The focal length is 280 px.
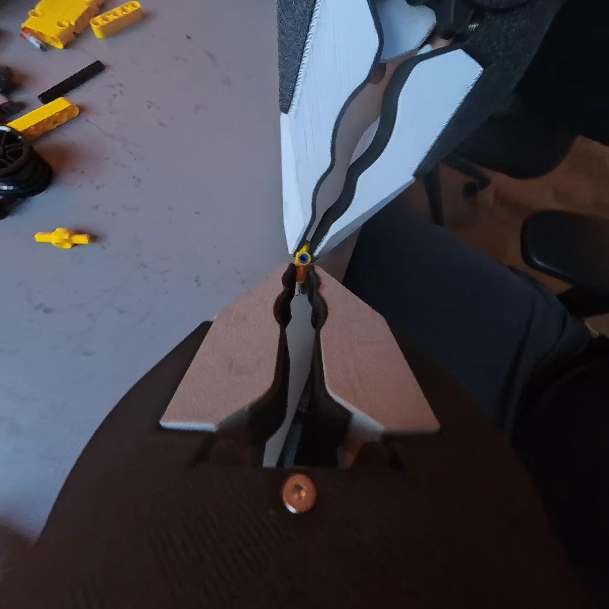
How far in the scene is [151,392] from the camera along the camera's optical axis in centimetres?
7.2

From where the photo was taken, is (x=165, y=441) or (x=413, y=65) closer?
(x=165, y=441)

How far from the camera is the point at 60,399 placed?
0.131 m

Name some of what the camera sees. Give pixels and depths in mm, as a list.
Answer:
- small yellow connector (302, 259): 144 mm
- table (154, 286): 153 mm

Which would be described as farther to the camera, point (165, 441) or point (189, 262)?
point (189, 262)

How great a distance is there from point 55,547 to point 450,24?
0.556 ft

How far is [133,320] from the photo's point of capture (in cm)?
14.6

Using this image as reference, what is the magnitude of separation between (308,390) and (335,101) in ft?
0.449

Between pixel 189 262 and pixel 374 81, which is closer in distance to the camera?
pixel 189 262

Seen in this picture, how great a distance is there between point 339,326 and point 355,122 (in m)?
0.177

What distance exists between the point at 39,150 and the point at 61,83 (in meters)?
0.048

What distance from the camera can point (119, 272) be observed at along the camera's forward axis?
0.151m

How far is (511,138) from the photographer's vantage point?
2.017ft

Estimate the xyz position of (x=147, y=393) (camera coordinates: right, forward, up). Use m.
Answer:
(-0.040, 0.072, -0.022)

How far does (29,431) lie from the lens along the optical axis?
0.411ft

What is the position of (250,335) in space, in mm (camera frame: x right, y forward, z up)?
(-17, 90, -9)

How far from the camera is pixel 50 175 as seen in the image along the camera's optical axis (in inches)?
6.07

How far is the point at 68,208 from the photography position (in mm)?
154
